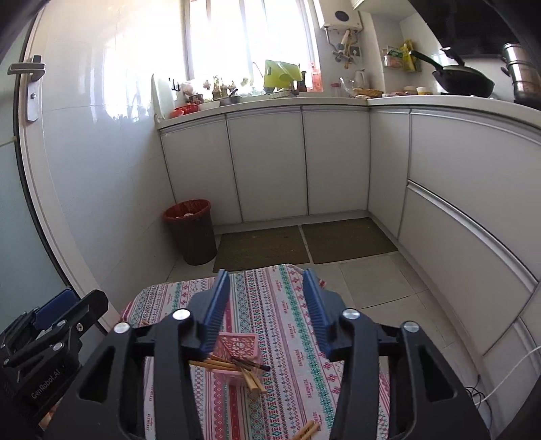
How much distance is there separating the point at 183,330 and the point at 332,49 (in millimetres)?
1927

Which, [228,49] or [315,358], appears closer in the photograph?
[315,358]

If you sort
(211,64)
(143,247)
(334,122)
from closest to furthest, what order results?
(143,247), (334,122), (211,64)

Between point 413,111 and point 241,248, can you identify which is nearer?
point 413,111

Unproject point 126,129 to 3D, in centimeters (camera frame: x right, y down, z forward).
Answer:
(-63.2, -42.2, 71.2)

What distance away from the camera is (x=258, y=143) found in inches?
42.62

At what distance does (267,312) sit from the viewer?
47.3 centimetres

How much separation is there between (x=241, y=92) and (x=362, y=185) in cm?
118.0

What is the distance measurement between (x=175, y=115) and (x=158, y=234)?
70.7 centimetres

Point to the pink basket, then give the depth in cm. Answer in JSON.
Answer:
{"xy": [242, 349], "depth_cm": 32.0}

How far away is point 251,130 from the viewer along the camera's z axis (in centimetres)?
104.7

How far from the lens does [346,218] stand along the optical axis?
1338 millimetres

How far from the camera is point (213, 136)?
105.4cm

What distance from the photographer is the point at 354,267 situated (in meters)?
0.951

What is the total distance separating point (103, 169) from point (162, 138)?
546 millimetres

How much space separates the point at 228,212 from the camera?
50.35 inches

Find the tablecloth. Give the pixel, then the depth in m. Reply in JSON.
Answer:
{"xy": [287, 305], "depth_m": 0.491}

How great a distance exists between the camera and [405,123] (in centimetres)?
69.1

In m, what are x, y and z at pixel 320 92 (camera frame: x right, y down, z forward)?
(0.424, -1.048, 1.399)
